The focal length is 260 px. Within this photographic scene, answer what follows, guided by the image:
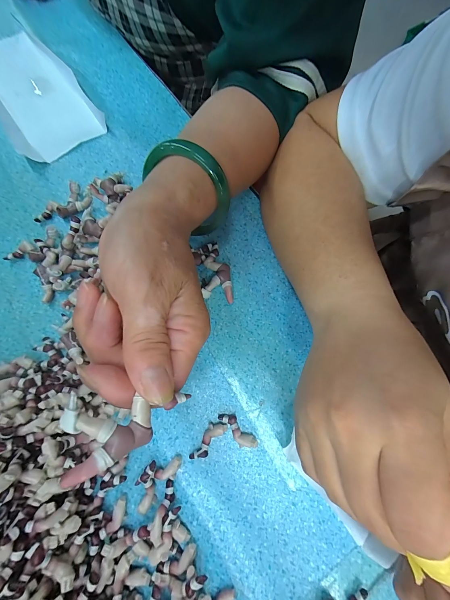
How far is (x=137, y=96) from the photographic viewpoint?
0.32 metres

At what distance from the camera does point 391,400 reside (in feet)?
0.36

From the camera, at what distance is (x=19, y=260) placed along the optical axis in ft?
0.83

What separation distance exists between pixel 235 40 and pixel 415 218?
0.775 ft

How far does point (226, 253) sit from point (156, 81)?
253mm

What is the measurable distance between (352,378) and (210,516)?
167 millimetres

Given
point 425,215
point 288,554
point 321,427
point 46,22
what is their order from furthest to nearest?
1. point 46,22
2. point 425,215
3. point 288,554
4. point 321,427

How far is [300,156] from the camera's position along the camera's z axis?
0.22 meters

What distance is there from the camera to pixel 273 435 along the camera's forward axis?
8.45 inches

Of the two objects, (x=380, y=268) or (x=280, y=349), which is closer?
(x=380, y=268)

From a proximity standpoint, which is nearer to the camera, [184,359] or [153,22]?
[184,359]

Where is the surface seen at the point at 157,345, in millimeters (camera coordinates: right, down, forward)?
(-32, 22, 123)

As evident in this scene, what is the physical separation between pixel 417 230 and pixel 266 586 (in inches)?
12.81

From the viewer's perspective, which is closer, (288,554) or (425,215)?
(288,554)

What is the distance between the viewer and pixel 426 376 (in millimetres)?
116

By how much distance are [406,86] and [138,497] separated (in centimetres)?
36.1

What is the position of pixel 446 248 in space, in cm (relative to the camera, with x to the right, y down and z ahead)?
(19.0, -4.4, 21.9)

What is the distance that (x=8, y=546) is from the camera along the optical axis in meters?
0.15

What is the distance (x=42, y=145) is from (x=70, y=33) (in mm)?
194

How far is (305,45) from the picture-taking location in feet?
0.71

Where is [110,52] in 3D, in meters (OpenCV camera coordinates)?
(-0.151, -0.326, 0.337)

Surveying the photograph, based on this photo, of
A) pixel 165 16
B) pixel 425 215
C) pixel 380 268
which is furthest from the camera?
pixel 165 16

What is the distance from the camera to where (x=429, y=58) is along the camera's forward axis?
164 mm
